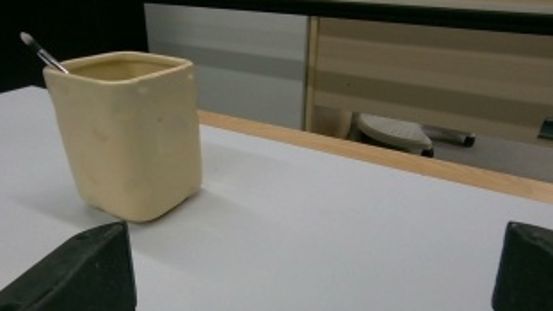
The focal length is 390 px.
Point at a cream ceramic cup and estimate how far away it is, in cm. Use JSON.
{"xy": [123, 98], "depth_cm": 23.8}
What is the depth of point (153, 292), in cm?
23.6
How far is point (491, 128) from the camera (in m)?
1.288
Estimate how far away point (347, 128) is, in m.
2.046
